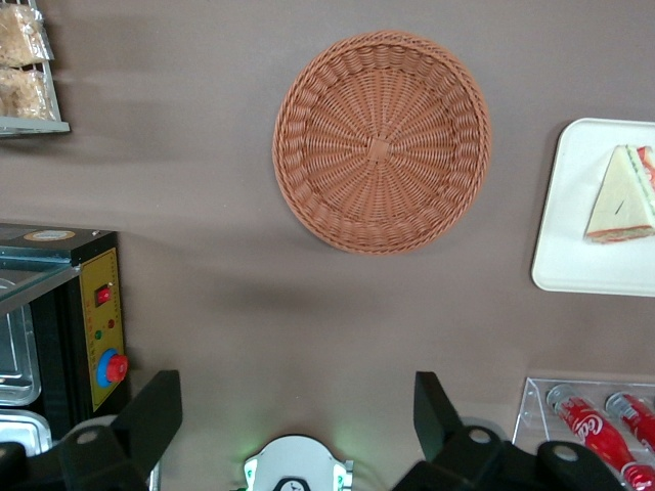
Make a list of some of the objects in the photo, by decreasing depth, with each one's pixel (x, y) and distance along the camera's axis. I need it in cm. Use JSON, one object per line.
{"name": "clear plastic tray", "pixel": [536, 423], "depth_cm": 70.9}
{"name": "white rectangular plate", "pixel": [564, 260], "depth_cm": 63.1}
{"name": "red soda bottle", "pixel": [595, 431], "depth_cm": 58.3}
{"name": "clear plastic tray", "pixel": [19, 377], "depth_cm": 57.8}
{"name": "clear plastic tray", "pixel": [29, 429], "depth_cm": 57.8}
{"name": "round wicker basket", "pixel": [382, 142], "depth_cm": 56.9}
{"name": "sandwich", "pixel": [623, 210], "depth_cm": 54.9}
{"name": "gray rack", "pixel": [50, 128], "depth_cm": 54.4}
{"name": "black and yellow machine", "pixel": [63, 360], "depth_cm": 53.6}
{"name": "packaged bread", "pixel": [23, 93], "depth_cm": 52.6}

